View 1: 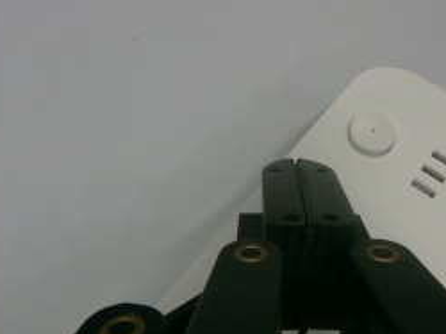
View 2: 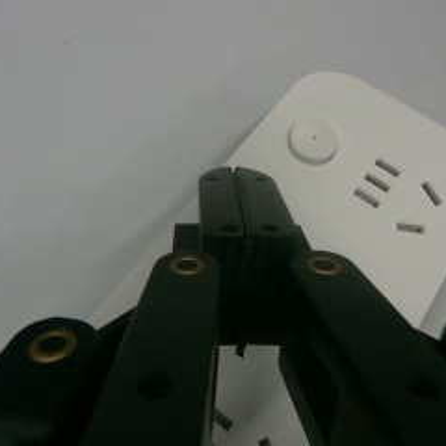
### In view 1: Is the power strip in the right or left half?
Right.

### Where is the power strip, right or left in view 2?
Right.

